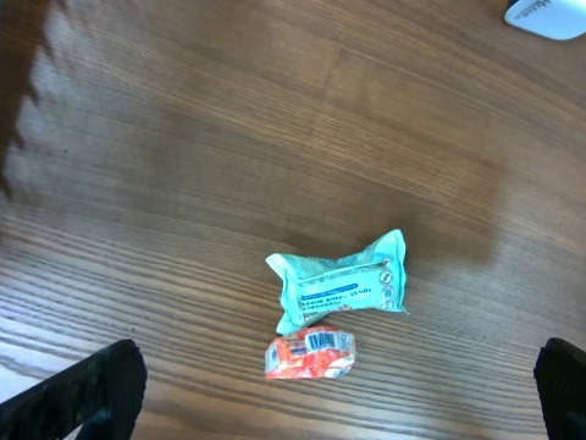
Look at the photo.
1. How much jaw opening does the orange packet seen at (310, 355) require? Roughly is fine.
41 mm
2. How long is the orange packet seen at (310, 355) in reality? Roughly is fine.
76 mm
3. How far is the teal packet seen at (342, 284) from me, looking through this camera? Roughly is fine.
332 mm
4. What's the as-the-crow-flies distance from the orange packet seen at (310, 355) to the teal packet seen at (342, 284)? Roughly is fine.
64 mm
